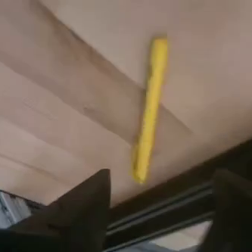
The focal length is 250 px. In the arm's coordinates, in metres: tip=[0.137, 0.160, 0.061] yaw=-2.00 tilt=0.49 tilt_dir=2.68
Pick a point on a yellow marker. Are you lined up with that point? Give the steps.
Yellow marker: pixel (150, 107)
Where the gripper would land: (160, 89)
Error right in the image ≈ -0.006 m
Error up in the image ≈ -0.014 m
Image right, in the arm's axes = (cos(yaw), sin(yaw)) = (cos(-2.00), sin(-2.00)) = (-0.416, -0.909)
Image up, in the arm's axes = (-sin(yaw), cos(yaw)) = (0.909, -0.416)
Move = error right × image right + error up × image up = -0.006 × (-0.416, -0.909) + (-0.014) × (0.909, -0.416) = (-0.010, 0.011) m
New position = tip + move = (0.137, 0.160) + (-0.010, 0.011) = (0.127, 0.171) m
Distance to move = √((-0.010)² + 0.011²) = 0.015 m
Lined up (within 0.02 m)? 0.015 < 0.02, so yes
